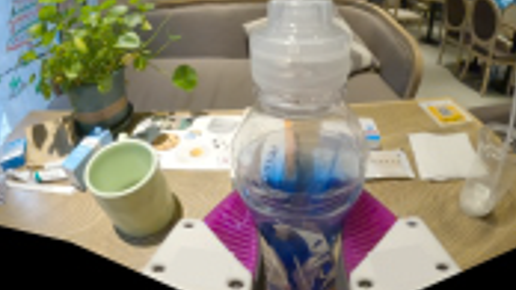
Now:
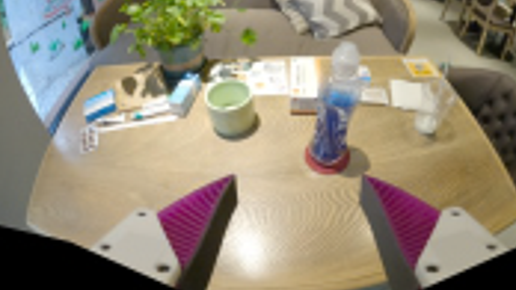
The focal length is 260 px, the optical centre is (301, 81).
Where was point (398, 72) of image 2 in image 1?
[419, 122]
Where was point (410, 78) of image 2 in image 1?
[437, 129]
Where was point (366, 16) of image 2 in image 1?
[360, 59]
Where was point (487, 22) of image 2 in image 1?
[490, 56]
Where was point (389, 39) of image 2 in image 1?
[391, 86]
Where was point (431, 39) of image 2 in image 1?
[434, 84]
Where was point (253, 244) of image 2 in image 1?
out of view
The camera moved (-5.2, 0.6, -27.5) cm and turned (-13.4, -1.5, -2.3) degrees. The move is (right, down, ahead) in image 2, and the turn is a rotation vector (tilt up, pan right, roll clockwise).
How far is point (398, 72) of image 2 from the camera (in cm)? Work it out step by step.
In image 1: (419, 122)
Lens distortion: too large to triangulate
Depth ≈ 74.5 cm
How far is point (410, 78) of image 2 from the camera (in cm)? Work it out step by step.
In image 1: (437, 129)
Lens distortion: too large to triangulate
Depth ≈ 72.2 cm
